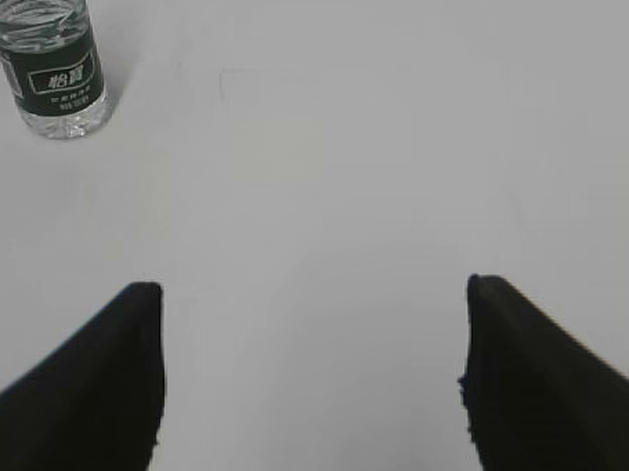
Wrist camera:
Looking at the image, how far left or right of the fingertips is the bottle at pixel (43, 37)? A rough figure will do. 15 cm left
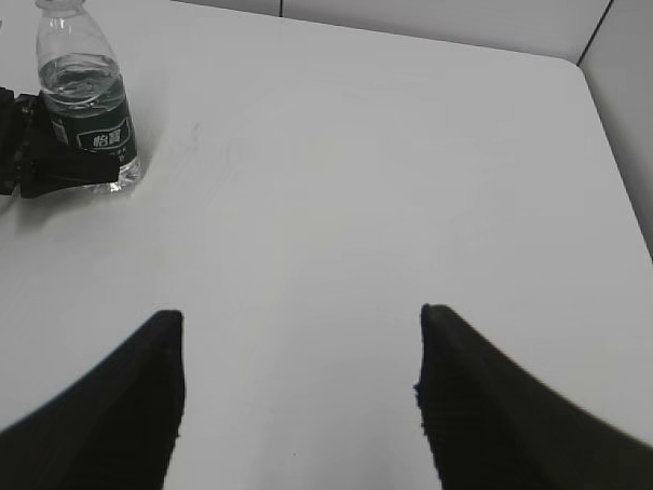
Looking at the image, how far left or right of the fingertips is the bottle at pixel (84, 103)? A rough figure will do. 15 cm left
